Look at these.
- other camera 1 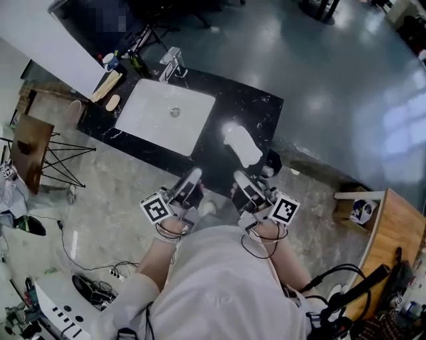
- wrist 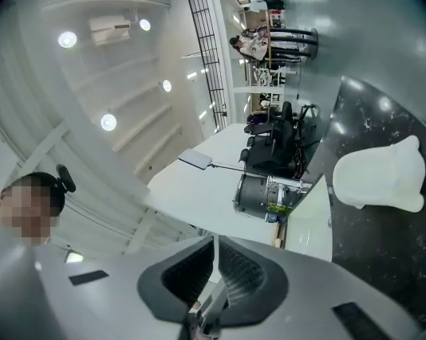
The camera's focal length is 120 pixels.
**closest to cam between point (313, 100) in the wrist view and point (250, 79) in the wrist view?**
point (313, 100) in the wrist view

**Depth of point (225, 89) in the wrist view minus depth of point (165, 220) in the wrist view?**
2.56 metres

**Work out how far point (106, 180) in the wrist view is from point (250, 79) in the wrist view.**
6.78 metres

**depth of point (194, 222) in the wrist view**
1.51 metres

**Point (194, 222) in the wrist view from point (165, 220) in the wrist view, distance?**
1.62 metres

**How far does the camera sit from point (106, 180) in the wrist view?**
1.42 metres

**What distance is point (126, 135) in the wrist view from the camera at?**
4.69 metres

